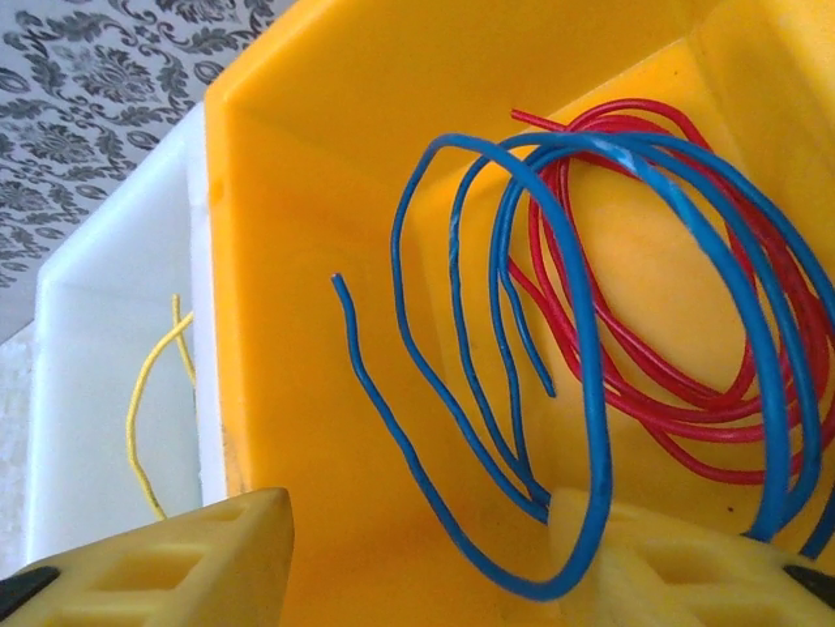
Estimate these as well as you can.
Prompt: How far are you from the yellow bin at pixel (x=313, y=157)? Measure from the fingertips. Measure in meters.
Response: 0.102 metres.

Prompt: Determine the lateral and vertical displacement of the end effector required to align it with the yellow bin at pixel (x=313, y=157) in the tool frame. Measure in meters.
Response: Left by 0.030 metres, then up by 0.050 metres.

